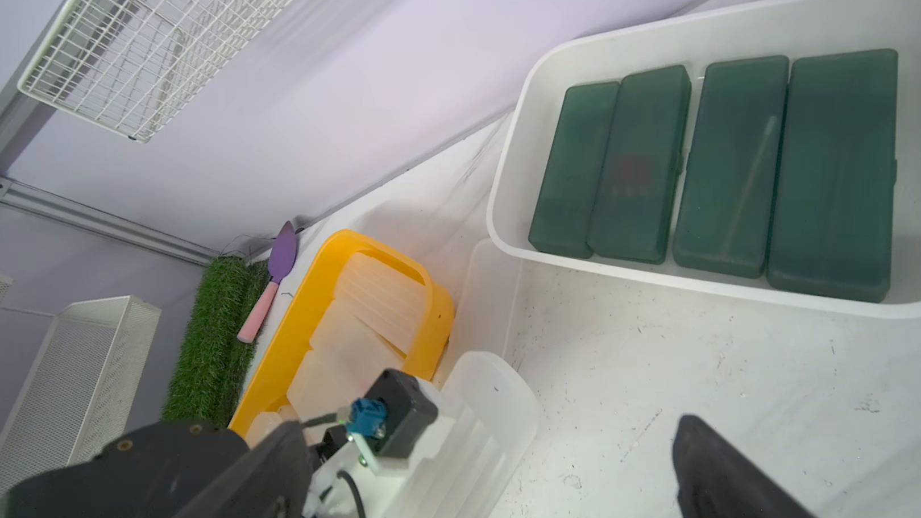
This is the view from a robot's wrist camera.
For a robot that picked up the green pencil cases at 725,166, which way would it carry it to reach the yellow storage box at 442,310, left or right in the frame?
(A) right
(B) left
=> B
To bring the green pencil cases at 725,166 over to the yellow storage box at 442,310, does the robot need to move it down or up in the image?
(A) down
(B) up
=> A
